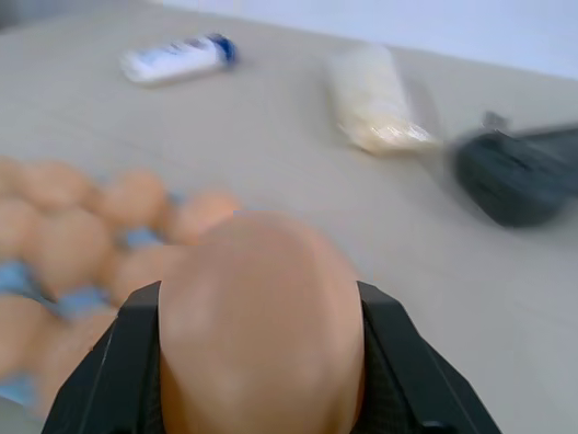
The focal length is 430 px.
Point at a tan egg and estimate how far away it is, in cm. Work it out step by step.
Pixel: (261, 309)
Edge pixels: (161, 347), (362, 347)
Span in pixels = 362 - 161 = 201 px
Actual span: about 3.2 cm
Depth = focal length * actual span / span in pixels = 430 * 3.2 / 201 = 6.8 cm
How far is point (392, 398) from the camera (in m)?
0.061
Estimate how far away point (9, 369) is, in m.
0.170
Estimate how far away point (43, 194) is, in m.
0.259
